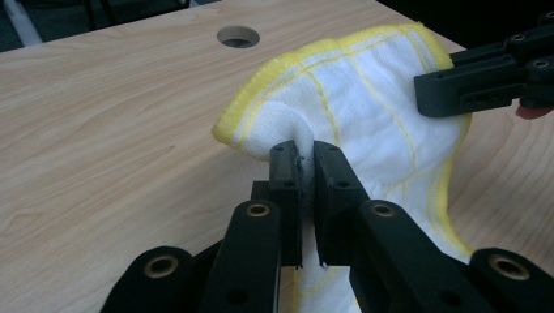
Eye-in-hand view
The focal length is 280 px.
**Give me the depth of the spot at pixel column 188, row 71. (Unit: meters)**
0.281 meters

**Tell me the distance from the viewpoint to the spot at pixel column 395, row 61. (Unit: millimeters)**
136 millimeters

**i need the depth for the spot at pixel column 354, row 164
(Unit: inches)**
4.5 inches

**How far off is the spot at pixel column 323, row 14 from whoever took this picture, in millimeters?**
389 millimeters

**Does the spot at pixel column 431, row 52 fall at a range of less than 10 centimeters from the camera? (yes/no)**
No

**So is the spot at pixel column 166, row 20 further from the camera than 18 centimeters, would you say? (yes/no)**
Yes

